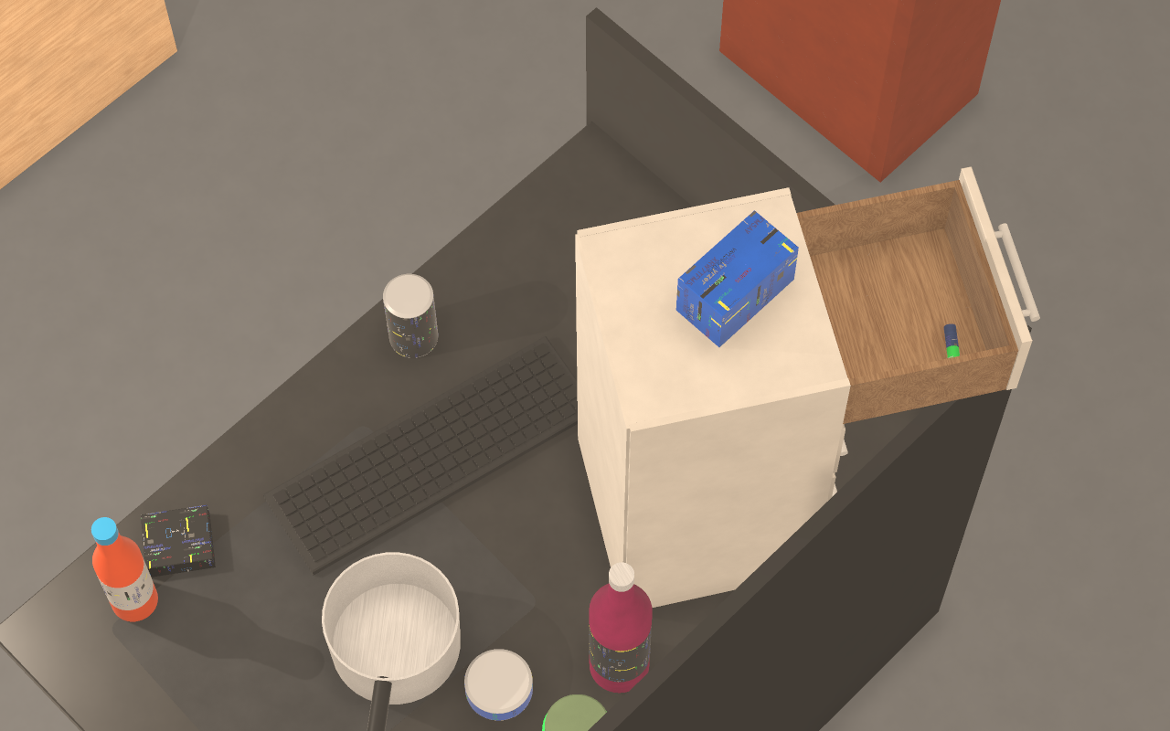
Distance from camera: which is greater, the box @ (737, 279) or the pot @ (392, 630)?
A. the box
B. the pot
B. the pot
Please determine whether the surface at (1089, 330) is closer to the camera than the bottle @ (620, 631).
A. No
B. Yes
A. No
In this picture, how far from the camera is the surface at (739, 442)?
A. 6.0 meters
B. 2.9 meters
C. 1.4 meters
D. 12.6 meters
B. 2.9 meters
